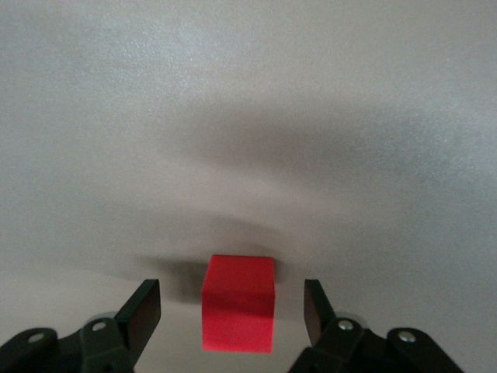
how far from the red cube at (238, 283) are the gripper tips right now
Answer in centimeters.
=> 3
